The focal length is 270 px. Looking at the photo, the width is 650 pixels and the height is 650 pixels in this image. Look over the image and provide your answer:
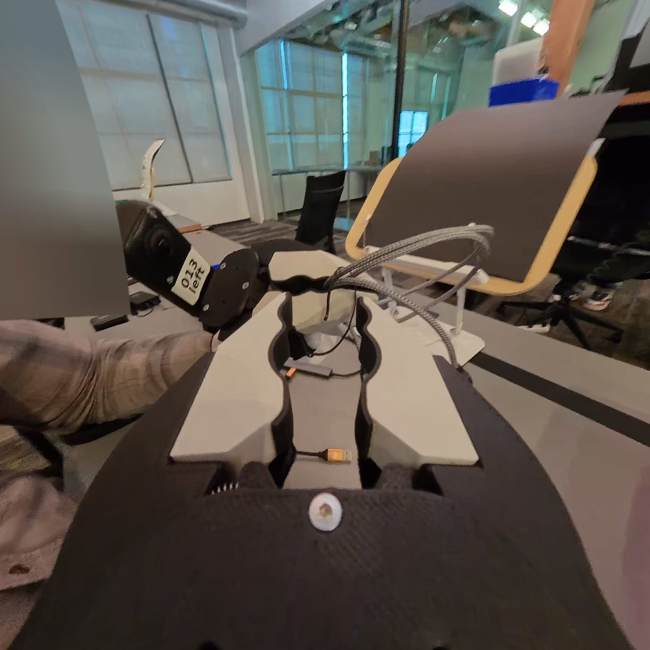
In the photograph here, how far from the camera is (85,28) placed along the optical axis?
3.349 m

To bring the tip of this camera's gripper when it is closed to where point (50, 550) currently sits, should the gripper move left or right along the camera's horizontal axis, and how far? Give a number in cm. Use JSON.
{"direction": "left", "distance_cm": 23.5}

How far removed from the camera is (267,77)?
180.22 inches

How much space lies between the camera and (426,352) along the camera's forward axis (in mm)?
95

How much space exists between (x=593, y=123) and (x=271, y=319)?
0.597 meters

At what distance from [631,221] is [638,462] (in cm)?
181.4

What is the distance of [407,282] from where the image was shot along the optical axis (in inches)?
95.34

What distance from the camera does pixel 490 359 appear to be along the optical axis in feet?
1.628

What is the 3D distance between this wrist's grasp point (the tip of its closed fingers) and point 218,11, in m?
5.452

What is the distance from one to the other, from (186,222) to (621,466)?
2.222 m

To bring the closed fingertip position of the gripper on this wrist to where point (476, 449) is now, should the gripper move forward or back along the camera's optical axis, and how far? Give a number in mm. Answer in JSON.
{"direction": "back", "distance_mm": 88}

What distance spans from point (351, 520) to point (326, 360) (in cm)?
47.1

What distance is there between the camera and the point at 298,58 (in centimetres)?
477.0

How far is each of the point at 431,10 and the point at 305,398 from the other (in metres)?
4.801

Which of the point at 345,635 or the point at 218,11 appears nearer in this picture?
the point at 345,635

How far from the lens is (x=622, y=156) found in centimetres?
143.9

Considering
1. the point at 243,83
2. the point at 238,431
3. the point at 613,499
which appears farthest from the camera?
the point at 243,83

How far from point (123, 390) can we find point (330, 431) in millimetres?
276

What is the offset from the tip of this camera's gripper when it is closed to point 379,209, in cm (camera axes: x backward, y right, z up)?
(-38.3, 10.7, 21.2)

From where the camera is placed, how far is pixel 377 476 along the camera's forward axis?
12.81 inches

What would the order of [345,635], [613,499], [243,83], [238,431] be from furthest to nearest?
[243,83]
[613,499]
[238,431]
[345,635]

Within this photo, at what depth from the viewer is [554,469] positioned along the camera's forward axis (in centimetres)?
32.2

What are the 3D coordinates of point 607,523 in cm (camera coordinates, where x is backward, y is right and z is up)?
(-27.4, 28.4, -20.0)

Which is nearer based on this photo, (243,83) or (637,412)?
(637,412)

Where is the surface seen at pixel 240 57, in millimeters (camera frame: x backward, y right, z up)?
(-4230, -1310, 4146)

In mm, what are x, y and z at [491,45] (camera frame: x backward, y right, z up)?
(-3575, 2185, 3668)

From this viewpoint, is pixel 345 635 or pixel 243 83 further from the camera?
pixel 243 83
